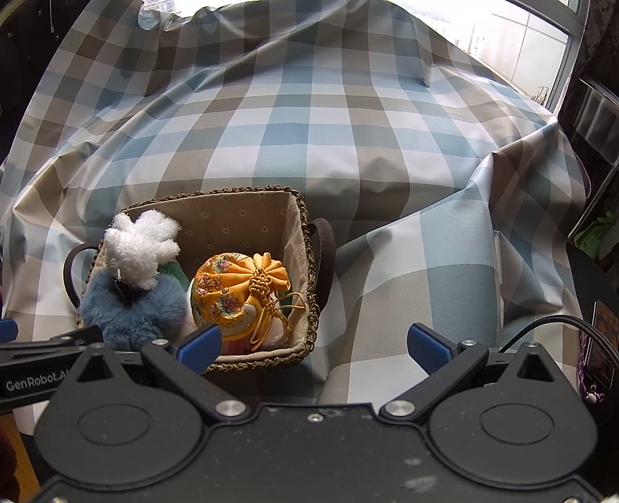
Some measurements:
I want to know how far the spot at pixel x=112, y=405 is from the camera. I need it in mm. Around 50 mm.
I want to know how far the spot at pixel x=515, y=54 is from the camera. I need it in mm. Around 950 mm.
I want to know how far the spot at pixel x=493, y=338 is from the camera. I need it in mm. Around 179 mm.
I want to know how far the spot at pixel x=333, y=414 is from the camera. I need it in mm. Around 59 mm.
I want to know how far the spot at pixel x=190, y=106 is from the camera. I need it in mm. Around 451 mm.
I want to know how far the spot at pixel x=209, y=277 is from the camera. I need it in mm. Around 222 mm.
